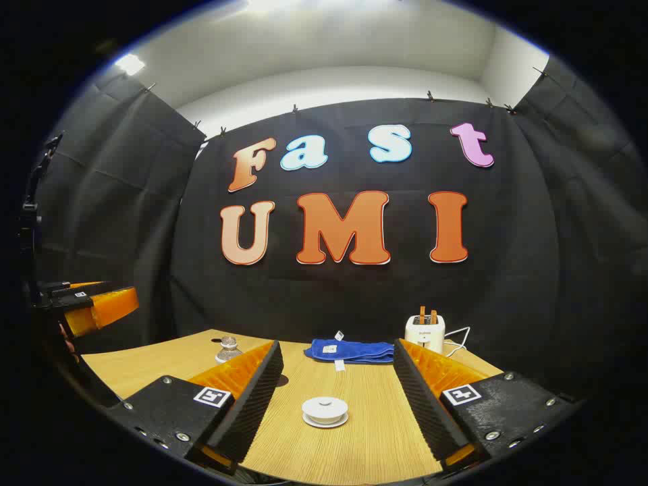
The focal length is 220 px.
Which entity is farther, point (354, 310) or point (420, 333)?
point (354, 310)

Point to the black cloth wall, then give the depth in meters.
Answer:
(339, 298), 0.765 meters

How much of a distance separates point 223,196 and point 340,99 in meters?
0.925

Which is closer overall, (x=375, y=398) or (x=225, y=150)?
(x=375, y=398)

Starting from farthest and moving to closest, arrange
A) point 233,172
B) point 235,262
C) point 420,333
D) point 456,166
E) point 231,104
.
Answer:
point 231,104, point 233,172, point 235,262, point 456,166, point 420,333

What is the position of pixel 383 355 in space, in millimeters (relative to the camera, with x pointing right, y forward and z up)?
(176, 557, -388)

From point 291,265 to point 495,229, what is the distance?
0.799 m

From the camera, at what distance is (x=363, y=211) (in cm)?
78.8

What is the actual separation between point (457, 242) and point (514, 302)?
1.146 feet

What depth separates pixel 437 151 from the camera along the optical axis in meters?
0.747

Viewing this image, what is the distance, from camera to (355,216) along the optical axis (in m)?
0.794

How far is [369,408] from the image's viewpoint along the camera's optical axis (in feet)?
1.008

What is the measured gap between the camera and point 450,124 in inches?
29.57

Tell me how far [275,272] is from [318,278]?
0.186m

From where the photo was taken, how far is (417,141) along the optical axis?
2.593 feet

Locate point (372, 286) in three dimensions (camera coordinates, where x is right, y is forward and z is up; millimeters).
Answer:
(173, 738, -175)

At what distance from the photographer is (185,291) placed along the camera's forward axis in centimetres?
92.8

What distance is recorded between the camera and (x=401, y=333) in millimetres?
692
